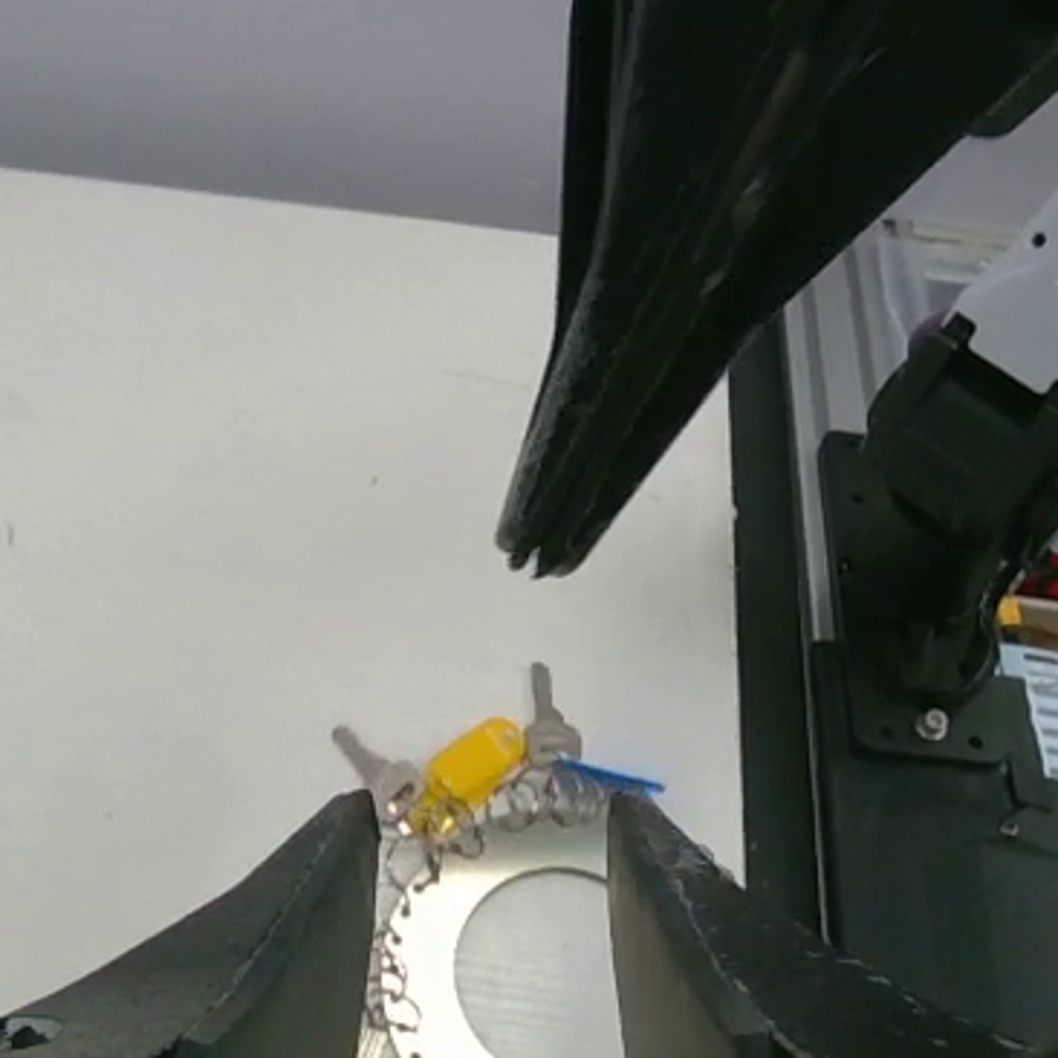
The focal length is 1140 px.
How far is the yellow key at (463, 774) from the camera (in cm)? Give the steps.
Real span ≈ 6.2 cm
Opposite edges: (414, 824), (514, 724)
Span in pixels = √((514 - 414)² + (824 - 724)²) = 141 px
Depth = focal length · real span / span in pixels = 1140 · 6.2 / 141 = 50.1 cm
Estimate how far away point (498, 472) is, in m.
0.577
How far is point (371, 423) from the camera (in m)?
0.588
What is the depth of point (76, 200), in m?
0.676
